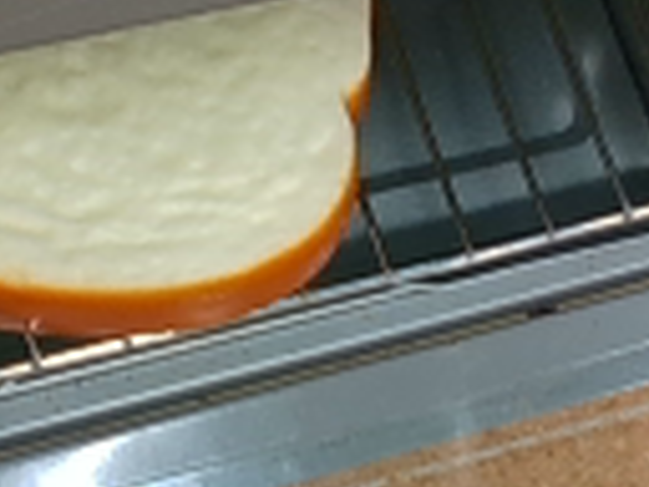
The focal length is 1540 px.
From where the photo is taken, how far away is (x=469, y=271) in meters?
0.36

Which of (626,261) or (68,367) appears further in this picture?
(626,261)

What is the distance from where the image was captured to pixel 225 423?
0.35m

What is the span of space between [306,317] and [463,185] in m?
0.05

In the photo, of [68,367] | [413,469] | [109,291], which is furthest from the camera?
[413,469]

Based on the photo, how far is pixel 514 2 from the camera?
0.39m

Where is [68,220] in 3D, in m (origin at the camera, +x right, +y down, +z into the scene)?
(-0.045, -0.004, 0.270)

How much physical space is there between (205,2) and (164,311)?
8.0 cm

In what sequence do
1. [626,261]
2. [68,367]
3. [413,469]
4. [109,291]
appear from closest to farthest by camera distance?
[109,291] → [68,367] → [626,261] → [413,469]

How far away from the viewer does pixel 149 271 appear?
272mm

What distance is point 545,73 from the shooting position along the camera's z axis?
0.39 metres

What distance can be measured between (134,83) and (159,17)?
74mm

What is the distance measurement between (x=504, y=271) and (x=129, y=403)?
9.4 centimetres

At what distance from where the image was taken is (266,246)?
27.9 centimetres

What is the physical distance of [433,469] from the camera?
43.3 cm

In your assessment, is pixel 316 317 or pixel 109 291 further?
pixel 316 317

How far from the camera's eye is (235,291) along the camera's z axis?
0.913ft

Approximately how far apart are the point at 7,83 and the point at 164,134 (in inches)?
1.16

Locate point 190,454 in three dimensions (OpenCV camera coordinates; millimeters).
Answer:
(-30, 48, 348)

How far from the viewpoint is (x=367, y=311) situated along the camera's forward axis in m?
0.36

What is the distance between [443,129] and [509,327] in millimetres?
50

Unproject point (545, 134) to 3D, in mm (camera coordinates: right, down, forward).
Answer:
(52, -26, 379)

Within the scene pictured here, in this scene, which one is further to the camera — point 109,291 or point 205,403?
point 205,403
